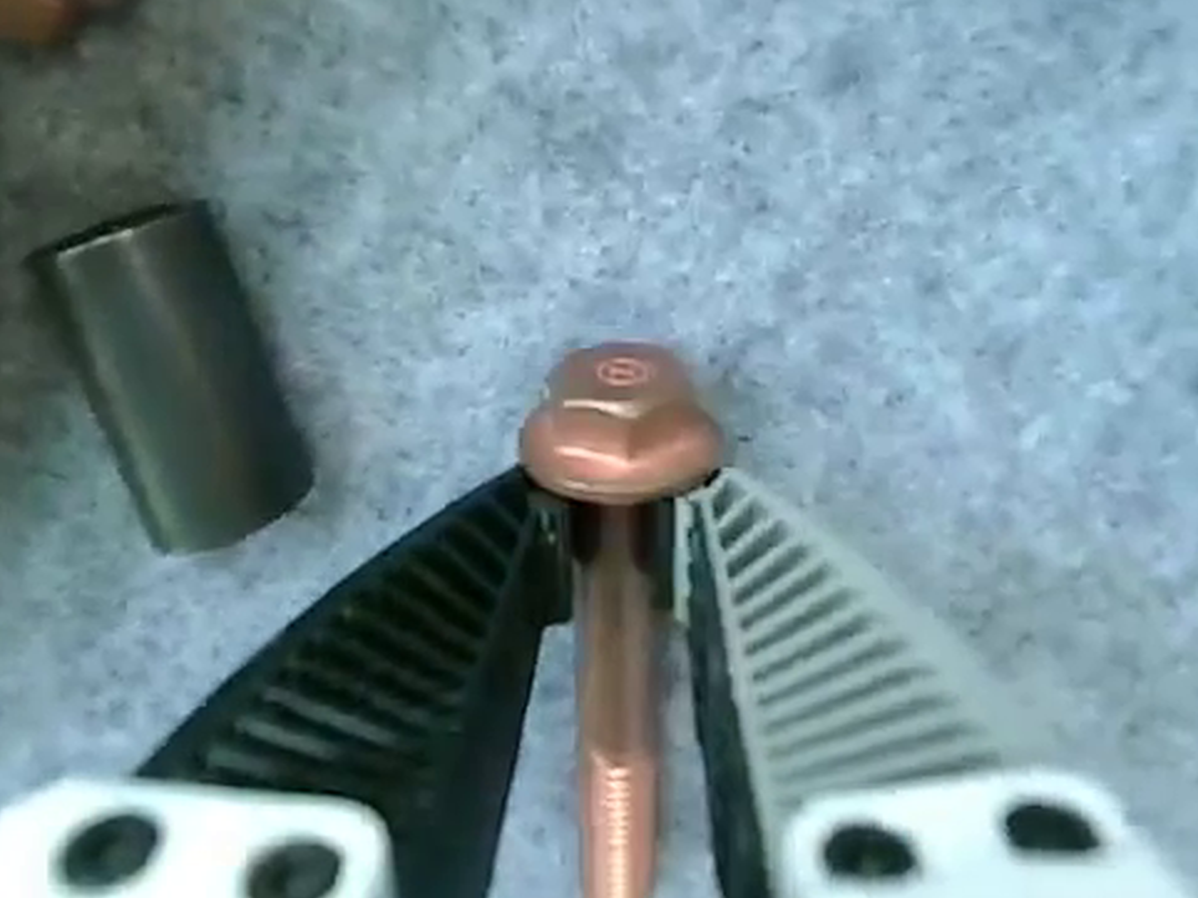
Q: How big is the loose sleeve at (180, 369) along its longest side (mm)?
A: Somewhere around 33 mm.
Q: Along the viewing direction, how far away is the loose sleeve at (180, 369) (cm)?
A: Somewhere near 10.5 cm.
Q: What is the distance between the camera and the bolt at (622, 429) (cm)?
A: The camera is 10.7 cm from the bolt at (622, 429).
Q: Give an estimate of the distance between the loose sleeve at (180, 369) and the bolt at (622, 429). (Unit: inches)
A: About 1.6 in.
